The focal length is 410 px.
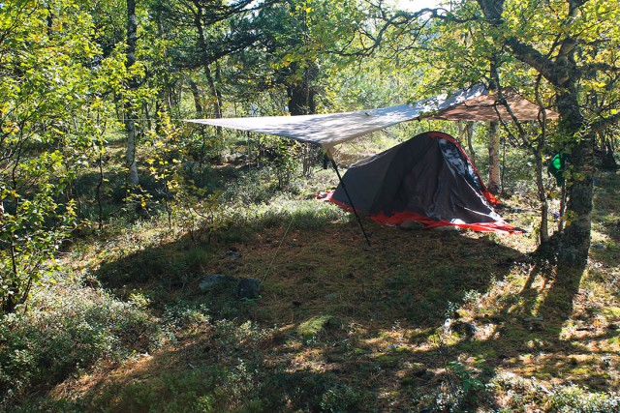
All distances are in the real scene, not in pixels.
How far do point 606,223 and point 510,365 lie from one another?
617cm

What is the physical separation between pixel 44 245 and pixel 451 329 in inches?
162

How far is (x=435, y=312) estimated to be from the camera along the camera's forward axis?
4.44 meters

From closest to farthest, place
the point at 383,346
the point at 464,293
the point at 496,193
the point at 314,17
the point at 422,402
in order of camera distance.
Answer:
the point at 422,402 → the point at 383,346 → the point at 464,293 → the point at 314,17 → the point at 496,193

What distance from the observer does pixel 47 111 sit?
421 centimetres

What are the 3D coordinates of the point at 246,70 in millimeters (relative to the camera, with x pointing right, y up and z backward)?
(-1993, 4291, -12961)

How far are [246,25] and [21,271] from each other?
10.1 m

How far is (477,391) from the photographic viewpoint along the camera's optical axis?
2.87 m

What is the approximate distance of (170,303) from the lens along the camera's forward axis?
4.86m

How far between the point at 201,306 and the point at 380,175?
15.5ft

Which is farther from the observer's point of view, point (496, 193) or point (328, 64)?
point (328, 64)

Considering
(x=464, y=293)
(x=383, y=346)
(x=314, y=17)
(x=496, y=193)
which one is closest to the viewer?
(x=383, y=346)

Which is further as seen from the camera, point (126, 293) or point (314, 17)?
point (314, 17)

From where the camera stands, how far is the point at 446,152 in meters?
7.59

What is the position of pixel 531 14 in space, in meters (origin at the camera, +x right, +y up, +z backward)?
(2.43, 2.12, -4.53)

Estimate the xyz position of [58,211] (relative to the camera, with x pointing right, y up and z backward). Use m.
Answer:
(-5.41, -0.10, -8.88)

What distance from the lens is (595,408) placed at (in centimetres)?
249

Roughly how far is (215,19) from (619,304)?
39.3ft

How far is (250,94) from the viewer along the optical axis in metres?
13.4

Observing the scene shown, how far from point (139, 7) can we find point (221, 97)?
3.88 meters

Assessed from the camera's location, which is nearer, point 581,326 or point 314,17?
point 581,326

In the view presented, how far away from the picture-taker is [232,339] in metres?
3.92

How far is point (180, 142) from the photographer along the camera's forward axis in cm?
915
